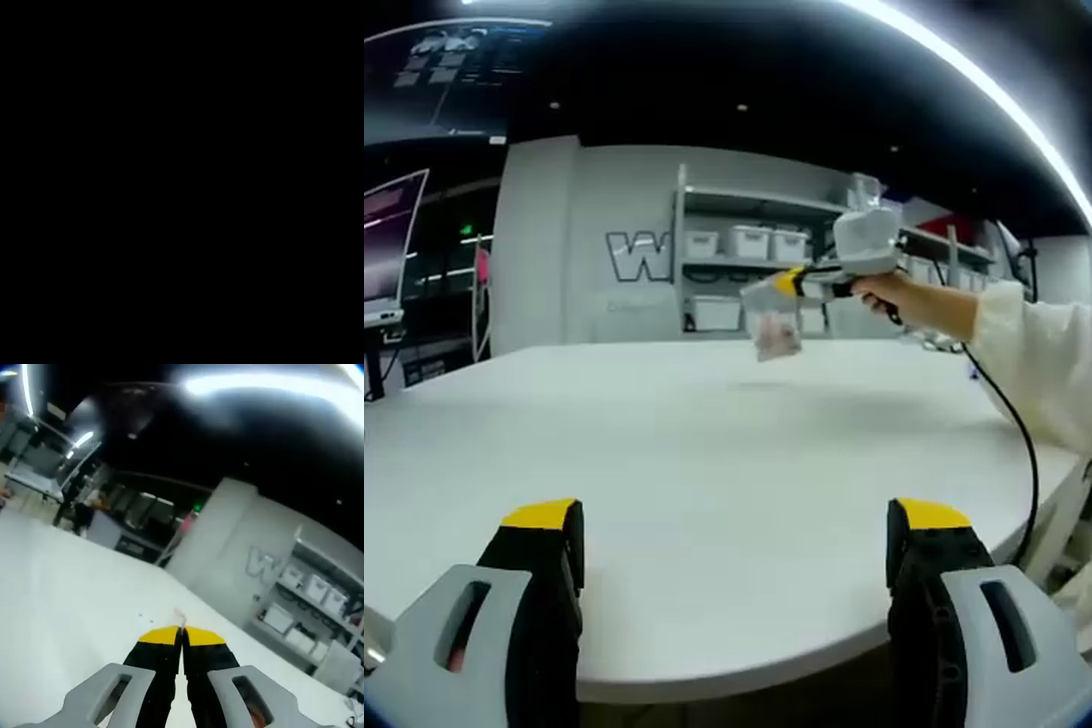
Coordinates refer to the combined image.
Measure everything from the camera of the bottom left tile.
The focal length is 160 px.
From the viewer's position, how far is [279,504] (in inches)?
95.66

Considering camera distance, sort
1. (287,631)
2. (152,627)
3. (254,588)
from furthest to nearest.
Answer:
(254,588)
(287,631)
(152,627)

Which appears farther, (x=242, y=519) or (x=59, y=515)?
(x=242, y=519)

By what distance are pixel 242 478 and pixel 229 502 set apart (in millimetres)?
587

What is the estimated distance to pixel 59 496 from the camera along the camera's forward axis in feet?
1.427

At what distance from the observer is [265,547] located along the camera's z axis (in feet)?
7.682

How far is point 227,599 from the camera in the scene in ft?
7.688

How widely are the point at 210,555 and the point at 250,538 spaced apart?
0.734 m

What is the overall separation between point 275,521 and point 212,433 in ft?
5.895

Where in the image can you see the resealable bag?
(180, 615)

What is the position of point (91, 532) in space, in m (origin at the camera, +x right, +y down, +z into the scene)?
(-1.484, -0.231, 2.348)

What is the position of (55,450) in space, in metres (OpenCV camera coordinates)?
(-3.019, -2.372, 2.472)

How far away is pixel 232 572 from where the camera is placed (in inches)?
96.44

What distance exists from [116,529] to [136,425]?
1846 mm

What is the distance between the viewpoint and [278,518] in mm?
2374

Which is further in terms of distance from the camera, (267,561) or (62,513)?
(267,561)

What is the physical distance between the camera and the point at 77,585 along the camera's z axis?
12.26 inches

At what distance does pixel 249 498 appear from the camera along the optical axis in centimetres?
253.1
